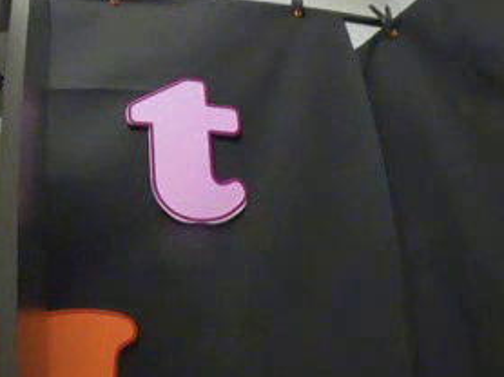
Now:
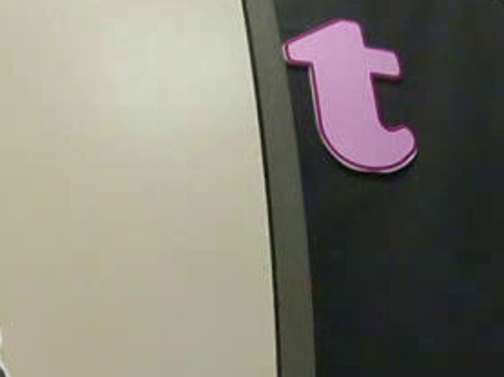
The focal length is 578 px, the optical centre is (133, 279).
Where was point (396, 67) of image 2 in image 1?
[234, 124]
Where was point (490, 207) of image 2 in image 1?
[314, 256]
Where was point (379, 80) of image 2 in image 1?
[217, 137]
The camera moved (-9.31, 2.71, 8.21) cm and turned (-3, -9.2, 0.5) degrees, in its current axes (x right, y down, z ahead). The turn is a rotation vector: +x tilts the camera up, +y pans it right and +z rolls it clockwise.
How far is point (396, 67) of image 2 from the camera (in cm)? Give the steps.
Same point in image 1: (234, 124)
Lens distortion: too large to triangulate
Depth ≈ 71.1 cm
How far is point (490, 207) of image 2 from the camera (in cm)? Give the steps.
Same point in image 1: (314, 256)
Lens distortion: too large to triangulate
Depth ≈ 66.0 cm
